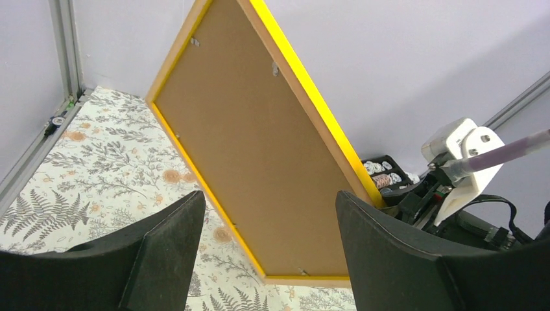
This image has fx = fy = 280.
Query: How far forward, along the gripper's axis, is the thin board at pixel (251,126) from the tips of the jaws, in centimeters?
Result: 18.4 cm
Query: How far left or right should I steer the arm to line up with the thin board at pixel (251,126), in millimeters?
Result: Left: 31 mm
